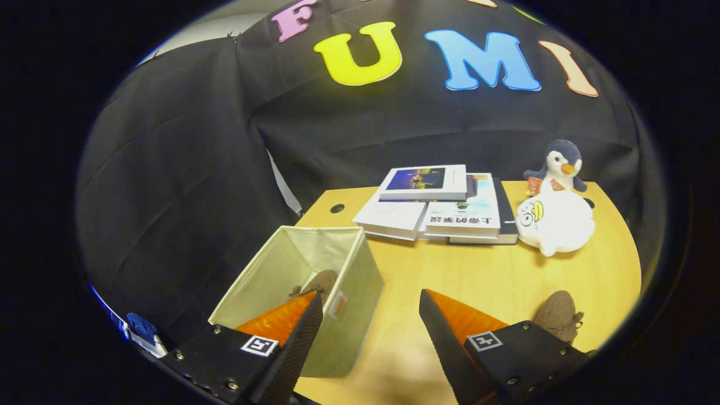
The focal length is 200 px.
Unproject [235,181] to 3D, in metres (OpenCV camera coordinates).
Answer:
(-0.597, -0.127, 0.834)

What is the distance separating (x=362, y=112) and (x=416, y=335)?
0.79 m

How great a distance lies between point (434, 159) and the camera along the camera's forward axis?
703 mm

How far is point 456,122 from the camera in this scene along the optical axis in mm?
591

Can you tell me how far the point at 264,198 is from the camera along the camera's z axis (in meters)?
0.97

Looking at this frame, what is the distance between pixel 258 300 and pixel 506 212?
0.58m

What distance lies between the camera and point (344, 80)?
0.64 meters

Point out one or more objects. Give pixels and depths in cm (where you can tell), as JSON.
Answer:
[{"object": "pale fabric storage box", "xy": [349, 324], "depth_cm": 23.8}, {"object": "small penguin plush", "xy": [558, 165]}, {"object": "light wooden table", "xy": [463, 276], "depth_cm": 33.5}, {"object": "round white plush toy", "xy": [555, 221]}]

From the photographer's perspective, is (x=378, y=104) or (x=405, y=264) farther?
(x=378, y=104)

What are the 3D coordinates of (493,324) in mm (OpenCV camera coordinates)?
(71, 74, 70)

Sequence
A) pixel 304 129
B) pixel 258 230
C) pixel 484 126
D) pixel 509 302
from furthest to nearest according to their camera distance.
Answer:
pixel 258 230
pixel 304 129
pixel 484 126
pixel 509 302

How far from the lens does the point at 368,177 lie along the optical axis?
0.86m

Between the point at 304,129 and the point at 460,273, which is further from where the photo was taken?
the point at 304,129

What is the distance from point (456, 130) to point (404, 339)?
708mm

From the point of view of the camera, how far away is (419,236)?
45.7 centimetres

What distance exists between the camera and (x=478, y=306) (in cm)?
26.4

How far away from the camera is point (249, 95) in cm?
79.2

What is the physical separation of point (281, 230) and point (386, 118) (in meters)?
0.57
